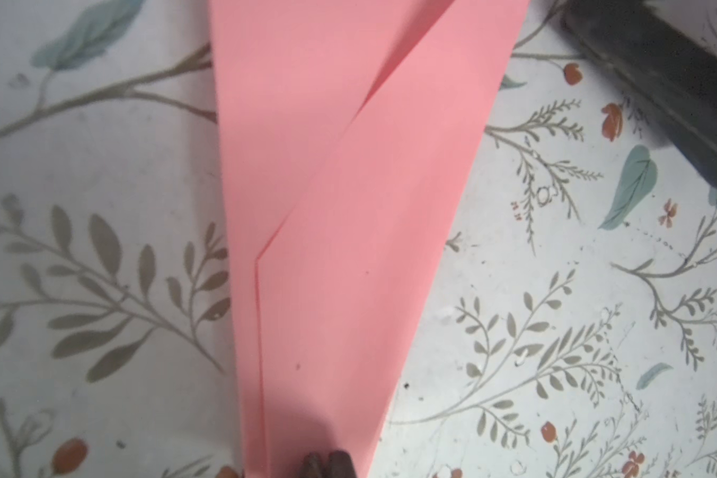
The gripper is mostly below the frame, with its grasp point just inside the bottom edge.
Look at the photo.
Operator: Relative to the gripper's current aim, how far over and up or down is the paper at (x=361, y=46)?
[A] 0.3 in right, 3.7 in down [B] 0.3 in right, 3.7 in up
Robot: B
Operator: Tell me how much farther the gripper must advance to line up with the paper.
[A] 2.2 in [B] 1.0 in [C] 1.5 in
Robot: C
